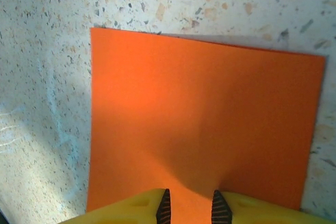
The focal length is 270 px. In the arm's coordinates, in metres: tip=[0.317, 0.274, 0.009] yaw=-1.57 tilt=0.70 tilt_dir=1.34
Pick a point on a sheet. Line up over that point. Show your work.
Sheet: pixel (202, 105)
Going straight down, the gripper lands at: (203, 194)
Offset right in the picture ≈ 0.000 m
Offset up in the picture ≈ 0.034 m
Picture right, in the arm's axes = (cos(yaw), sin(yaw)) = (cos(-1.57), sin(-1.57)) = (0.001, -1.000)
Picture up, in the arm's axes = (-sin(yaw), cos(yaw)) = (1.000, 0.001)
Move = offset right × picture right + offset up × picture up = 0.000 × (0.001, -1.000) + 0.034 × (1.000, 0.001) = (0.034, 0.000) m
Target = tip + move = (0.317, 0.274) + (0.034, 0.000) = (0.351, 0.274) m
Distance to move = √(0.034² + 0.000²) = 0.034 m
Lined up before the move (within 0.02 m)? 0.034 ≥ 0.02, so no
